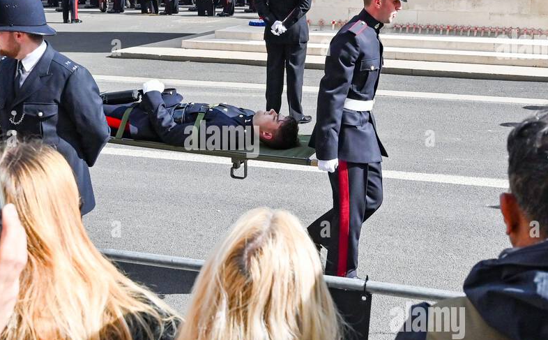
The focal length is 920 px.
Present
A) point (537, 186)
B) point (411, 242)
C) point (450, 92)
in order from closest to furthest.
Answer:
1. point (537, 186)
2. point (411, 242)
3. point (450, 92)

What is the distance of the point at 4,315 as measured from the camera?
1754 millimetres

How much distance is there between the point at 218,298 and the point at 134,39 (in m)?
16.0

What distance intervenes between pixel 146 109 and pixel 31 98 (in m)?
2.44

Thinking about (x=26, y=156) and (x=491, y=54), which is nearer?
(x=26, y=156)

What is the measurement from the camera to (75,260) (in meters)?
2.41

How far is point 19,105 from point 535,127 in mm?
3321

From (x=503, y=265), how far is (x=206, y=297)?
27.4 inches

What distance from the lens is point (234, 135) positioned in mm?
7237

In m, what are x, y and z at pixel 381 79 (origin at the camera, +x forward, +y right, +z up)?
(12.88, 1.50, 1.26)

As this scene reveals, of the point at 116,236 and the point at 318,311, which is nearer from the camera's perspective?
the point at 318,311

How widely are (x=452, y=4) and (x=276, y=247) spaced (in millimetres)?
13534

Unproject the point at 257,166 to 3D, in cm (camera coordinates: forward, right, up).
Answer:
(844, -15, 3)

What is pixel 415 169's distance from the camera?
8250 millimetres

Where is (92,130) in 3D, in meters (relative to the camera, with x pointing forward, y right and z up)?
(4.78, -0.96, 0.21)

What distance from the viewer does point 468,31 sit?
1501 cm

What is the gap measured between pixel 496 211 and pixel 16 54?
3.91 metres

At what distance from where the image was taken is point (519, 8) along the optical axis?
14.7 m

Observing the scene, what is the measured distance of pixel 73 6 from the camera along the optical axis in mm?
21197

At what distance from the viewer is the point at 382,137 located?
31.3ft

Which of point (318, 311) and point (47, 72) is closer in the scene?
point (318, 311)

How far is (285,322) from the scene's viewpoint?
215cm

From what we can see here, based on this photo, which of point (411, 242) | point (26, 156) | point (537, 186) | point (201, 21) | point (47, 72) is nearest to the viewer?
point (537, 186)
